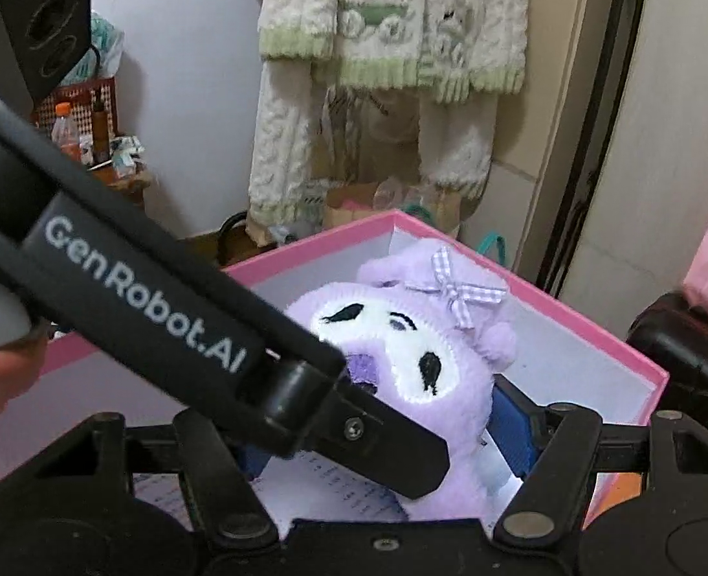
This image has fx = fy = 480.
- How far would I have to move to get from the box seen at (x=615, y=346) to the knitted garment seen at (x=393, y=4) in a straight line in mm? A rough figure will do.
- About 732 millimetres
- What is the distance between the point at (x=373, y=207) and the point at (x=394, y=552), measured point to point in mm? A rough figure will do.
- About 1118 millimetres
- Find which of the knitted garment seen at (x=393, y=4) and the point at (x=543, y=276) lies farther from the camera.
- The point at (x=543, y=276)
